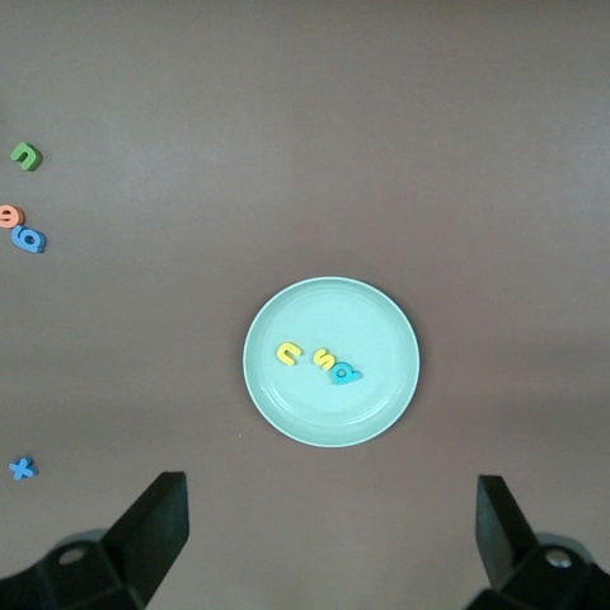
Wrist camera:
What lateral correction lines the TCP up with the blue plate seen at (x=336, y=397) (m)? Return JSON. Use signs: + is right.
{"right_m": -0.024}
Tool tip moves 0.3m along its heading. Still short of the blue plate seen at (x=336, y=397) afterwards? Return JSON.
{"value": true}
